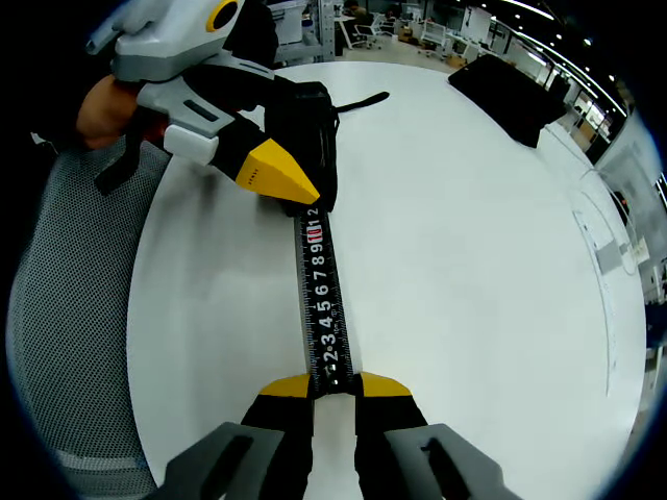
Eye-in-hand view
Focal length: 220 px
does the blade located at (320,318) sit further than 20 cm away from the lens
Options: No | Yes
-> No
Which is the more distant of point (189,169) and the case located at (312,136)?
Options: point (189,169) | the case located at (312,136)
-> point (189,169)
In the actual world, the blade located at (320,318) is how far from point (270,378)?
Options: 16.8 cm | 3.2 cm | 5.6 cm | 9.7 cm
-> 5.6 cm
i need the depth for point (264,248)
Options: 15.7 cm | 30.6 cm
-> 15.7 cm
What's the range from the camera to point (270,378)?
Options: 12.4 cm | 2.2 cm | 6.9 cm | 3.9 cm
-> 12.4 cm
